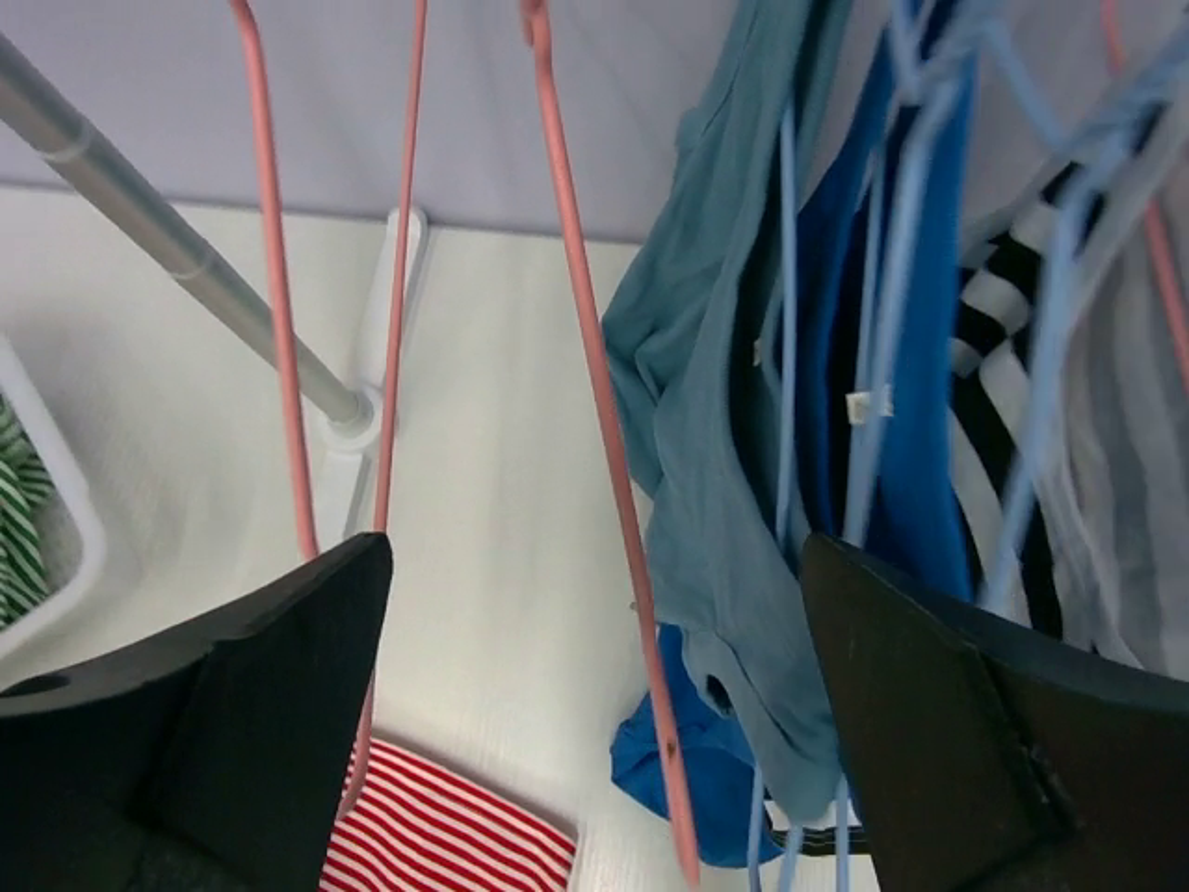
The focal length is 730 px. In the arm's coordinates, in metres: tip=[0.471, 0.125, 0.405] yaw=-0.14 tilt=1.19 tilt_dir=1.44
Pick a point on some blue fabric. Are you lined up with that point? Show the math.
Blue fabric: at (725, 827)
Going straight down, the gripper lands at: (621, 653)
Gap right in the picture ≈ 0.066 m
Gap up in the picture ≈ -0.112 m
Picture right, in the arm's axes = (cos(yaw), sin(yaw)) = (cos(-0.14), sin(-0.14)) = (0.990, -0.140)
Picture up, in the arm's axes = (-sin(yaw), cos(yaw)) = (0.140, 0.990)
Move = gap right · picture right + gap up · picture up = 0.066 · (0.990, -0.140) + (-0.112) · (0.140, 0.990) = (0.050, -0.120) m
Goal = tip + move = (0.471, 0.125) + (0.050, -0.120) = (0.521, 0.005) m
Distance to move = √(0.050² + (-0.120)²) = 0.130 m
Lined up (within 0.02 m)? 0.130 ≥ 0.02, so no
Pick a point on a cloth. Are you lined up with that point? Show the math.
Cloth: at (422, 827)
Going straight down, the gripper lands at: (621, 653)
Gap right in the picture ≈ -0.136 m
Gap up in the picture ≈ -0.113 m
Picture right, in the arm's axes = (cos(yaw), sin(yaw)) = (cos(-0.14), sin(-0.14)) = (0.990, -0.140)
Picture up, in the arm's axes = (-sin(yaw), cos(yaw)) = (0.140, 0.990)
Move = gap right · picture right + gap up · picture up = -0.136 · (0.990, -0.140) + (-0.113) · (0.140, 0.990) = (-0.150, -0.093) m
Goal = tip + move = (0.471, 0.125) + (-0.150, -0.093) = (0.321, 0.032) m
Distance to move = √((-0.150)² + (-0.093)²) = 0.176 m
Lined up (within 0.02 m)? 0.176 ≥ 0.02, so no
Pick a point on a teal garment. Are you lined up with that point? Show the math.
Teal garment: at (682, 320)
Going straight down, the gripper lands at: (621, 653)
Gap right in the picture ≈ 0.043 m
Gap up in the picture ≈ 0.195 m
Picture right, in the arm's axes = (cos(yaw), sin(yaw)) = (cos(-0.14), sin(-0.14)) = (0.990, -0.140)
Picture up, in the arm's axes = (-sin(yaw), cos(yaw)) = (0.140, 0.990)
Move = gap right · picture right + gap up · picture up = 0.043 · (0.990, -0.140) + 0.195 · (0.140, 0.990) = (0.070, 0.187) m
Goal = tip + move = (0.471, 0.125) + (0.070, 0.187) = (0.541, 0.312) m
Distance to move = √(0.070² + 0.187²) = 0.200 m
Lined up (within 0.02 m)? 0.200 ≥ 0.02, so no
